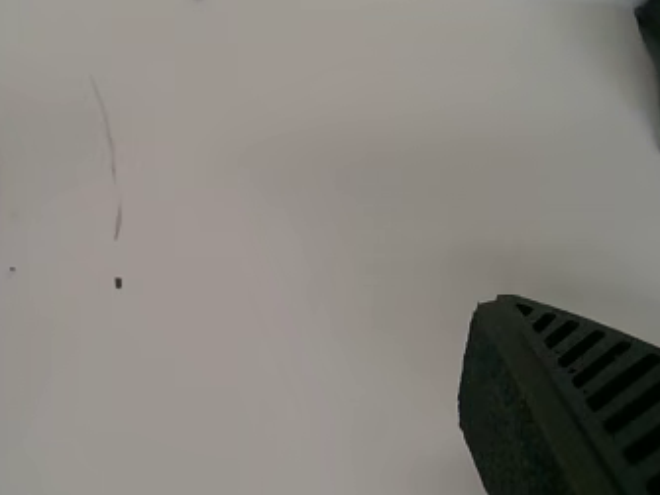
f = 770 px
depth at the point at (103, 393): 392 mm
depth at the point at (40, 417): 380 mm
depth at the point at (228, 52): 488 mm
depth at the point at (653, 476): 81 mm
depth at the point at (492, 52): 540 mm
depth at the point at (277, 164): 468 mm
